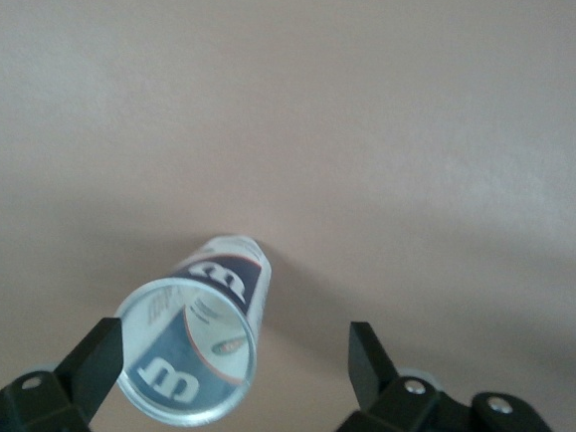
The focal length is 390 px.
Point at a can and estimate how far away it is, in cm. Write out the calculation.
Location: (199, 382)
Endpoints: (118, 316), (256, 338)
Size in the image = sqrt((256 - 118)^2 + (338 - 316)^2) = 140 px
True size ≈ 7.4 cm
Depth = focal length * true size / size in the image = 390 * 7.4 / 140 = 20.6 cm
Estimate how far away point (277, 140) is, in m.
0.392
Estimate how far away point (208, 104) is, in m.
0.396
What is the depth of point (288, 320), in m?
0.396
